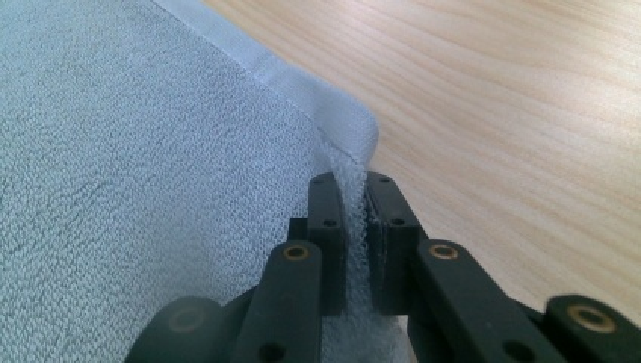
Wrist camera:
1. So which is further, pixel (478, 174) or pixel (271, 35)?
Farther: pixel (271, 35)
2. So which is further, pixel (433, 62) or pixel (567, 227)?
Farther: pixel (433, 62)
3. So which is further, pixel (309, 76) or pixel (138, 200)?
Farther: pixel (309, 76)
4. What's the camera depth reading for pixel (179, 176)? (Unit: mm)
About 110 millimeters.
